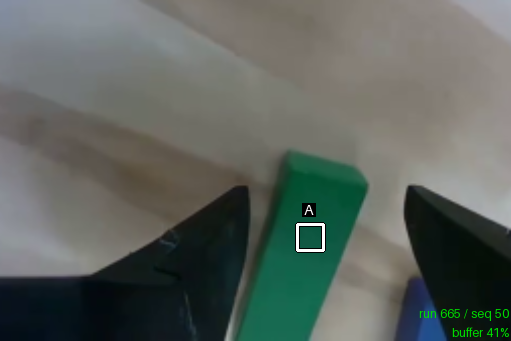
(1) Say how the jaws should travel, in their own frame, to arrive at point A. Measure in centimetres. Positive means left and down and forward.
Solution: 0.8, 0.9, -0.5
